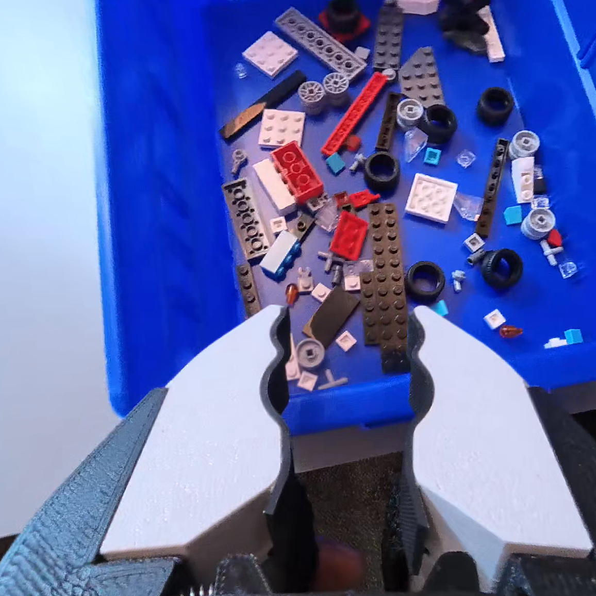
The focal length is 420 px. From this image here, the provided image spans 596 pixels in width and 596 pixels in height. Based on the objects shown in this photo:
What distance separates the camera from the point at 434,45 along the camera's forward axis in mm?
272

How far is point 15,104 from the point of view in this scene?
0.295 m

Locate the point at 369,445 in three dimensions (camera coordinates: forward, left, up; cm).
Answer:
(20.1, -3.8, -7.6)

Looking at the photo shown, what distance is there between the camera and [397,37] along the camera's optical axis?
0.271m

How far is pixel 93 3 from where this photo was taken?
0.540 feet

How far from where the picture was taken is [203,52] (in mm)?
281

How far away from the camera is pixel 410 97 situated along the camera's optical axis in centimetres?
25.7

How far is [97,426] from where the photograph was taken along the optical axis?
22.2 centimetres

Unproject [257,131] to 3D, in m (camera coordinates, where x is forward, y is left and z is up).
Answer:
(0.267, 0.020, 0.097)

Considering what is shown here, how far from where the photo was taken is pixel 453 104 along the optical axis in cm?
25.6

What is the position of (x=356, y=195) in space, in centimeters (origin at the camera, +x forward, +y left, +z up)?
(24.0, -3.6, 5.6)

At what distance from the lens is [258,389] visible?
92mm
